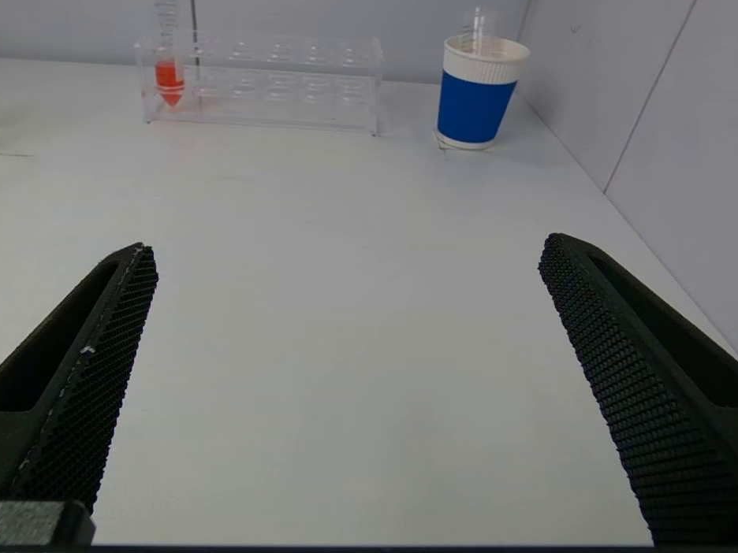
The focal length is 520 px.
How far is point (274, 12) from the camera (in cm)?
62.5
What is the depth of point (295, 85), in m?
0.551
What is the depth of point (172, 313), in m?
0.305
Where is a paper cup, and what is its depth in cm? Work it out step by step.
Pixel: (478, 77)
Edge pixels: (441, 89), (510, 95)
Span in the image = √((510 − 441)² + (95 − 89)²) = 69 px
Real span ≈ 6.2 cm
Depth = focal length × real span / span in the image = 520 × 6.2 / 69 = 46.7 cm
